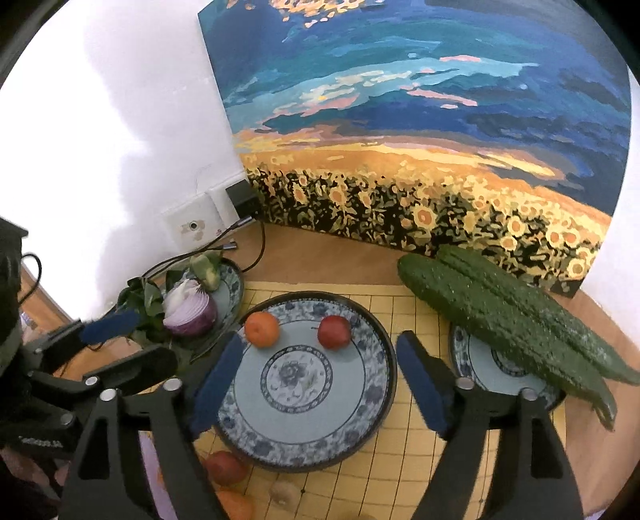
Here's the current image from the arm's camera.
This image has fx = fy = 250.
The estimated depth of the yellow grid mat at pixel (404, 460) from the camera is 13.6 centimetres.
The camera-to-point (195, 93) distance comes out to 26.0 centimetres.
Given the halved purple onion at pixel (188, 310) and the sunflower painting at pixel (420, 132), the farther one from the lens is the halved purple onion.
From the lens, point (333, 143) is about 25.0 centimetres away.
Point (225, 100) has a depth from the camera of 27.5 centimetres.
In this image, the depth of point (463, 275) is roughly 18.2 centimetres.
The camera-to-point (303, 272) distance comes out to 31.3 centimetres.
